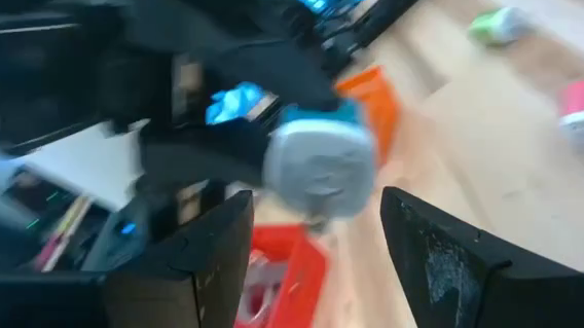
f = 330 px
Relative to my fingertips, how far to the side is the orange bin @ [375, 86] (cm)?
right: 8.4
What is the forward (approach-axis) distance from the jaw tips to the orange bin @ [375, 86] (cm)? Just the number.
27.6
